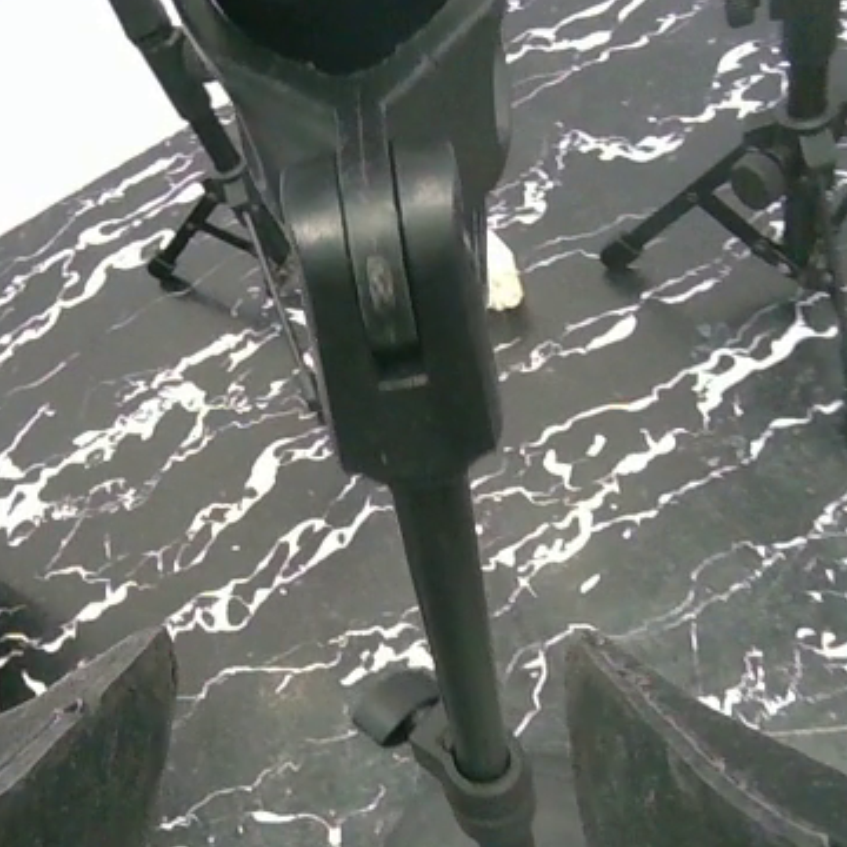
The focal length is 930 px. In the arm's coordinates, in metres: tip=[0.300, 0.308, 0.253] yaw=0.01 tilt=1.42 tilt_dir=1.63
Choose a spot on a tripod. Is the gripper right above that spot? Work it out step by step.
Tripod: at (784, 158)
Going straight down, the gripper lands at: (505, 820)
Offset right in the picture ~ 0.123 m
Offset up in the picture ~ 0.246 m
Picture right, in the arm's axes = (cos(yaw), sin(yaw)) = (cos(0.01), sin(0.01)) = (1.000, 0.010)
Picture up, in the arm's axes = (-sin(yaw), cos(yaw)) = (-0.010, 1.000)
Move = offset right * picture right + offset up * picture up = 0.123 * (1.000, 0.010) + 0.246 * (-0.010, 1.000) = (0.121, 0.247) m
Target = tip + move = (0.300, 0.308) + (0.121, 0.247) = (0.421, 0.555) m
Length of the move = sqrt(0.121**2 + 0.247**2) = 0.275 m
Lined up (within 0.02 m)? 0.275 >= 0.02, so no
